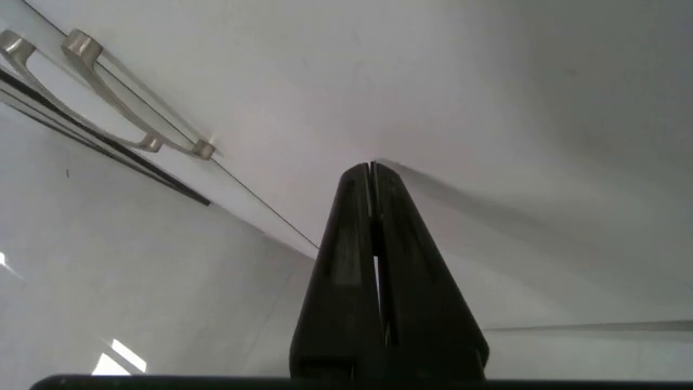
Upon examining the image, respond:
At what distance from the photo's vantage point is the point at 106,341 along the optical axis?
971 mm

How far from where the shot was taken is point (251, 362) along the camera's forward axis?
842 mm

